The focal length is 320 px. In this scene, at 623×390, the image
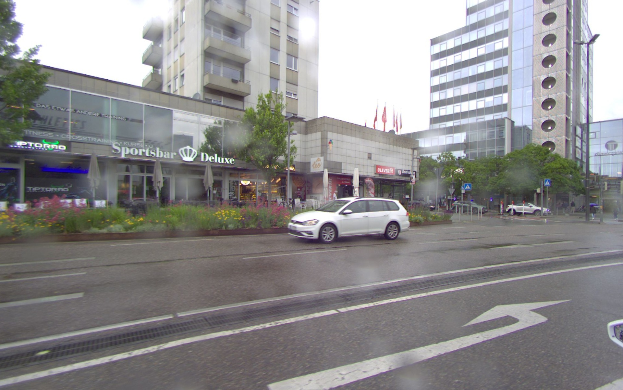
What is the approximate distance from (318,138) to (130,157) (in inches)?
562

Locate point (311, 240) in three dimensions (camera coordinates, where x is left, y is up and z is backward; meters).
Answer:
(0.09, -1.30, -10.03)

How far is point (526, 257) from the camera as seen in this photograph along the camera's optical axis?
7745 mm

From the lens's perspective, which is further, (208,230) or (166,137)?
(166,137)

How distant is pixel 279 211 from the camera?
12.9 m

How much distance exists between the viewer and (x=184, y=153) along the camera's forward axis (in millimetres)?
21714

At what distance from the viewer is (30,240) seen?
29.0ft

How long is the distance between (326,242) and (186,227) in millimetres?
4750

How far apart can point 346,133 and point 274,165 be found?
9012 millimetres

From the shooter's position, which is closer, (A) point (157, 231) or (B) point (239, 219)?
(A) point (157, 231)

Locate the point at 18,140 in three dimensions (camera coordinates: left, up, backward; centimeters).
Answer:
(1500, 278, -1622)

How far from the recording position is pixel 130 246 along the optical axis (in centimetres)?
832

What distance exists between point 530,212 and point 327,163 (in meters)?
20.0

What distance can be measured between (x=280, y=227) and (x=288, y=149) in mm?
11679

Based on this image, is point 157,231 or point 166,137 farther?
point 166,137

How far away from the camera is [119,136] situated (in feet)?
65.6

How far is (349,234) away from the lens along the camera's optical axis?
1102 centimetres

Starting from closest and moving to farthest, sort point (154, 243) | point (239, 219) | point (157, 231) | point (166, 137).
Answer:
point (154, 243) → point (157, 231) → point (239, 219) → point (166, 137)

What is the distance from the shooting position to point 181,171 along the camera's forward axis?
2276 centimetres

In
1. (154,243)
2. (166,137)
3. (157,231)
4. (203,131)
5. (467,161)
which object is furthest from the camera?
(467,161)

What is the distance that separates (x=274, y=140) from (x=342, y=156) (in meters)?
8.41

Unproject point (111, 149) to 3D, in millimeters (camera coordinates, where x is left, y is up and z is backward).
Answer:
(12021, 2716, -18941)

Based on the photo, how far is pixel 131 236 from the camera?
32.1ft
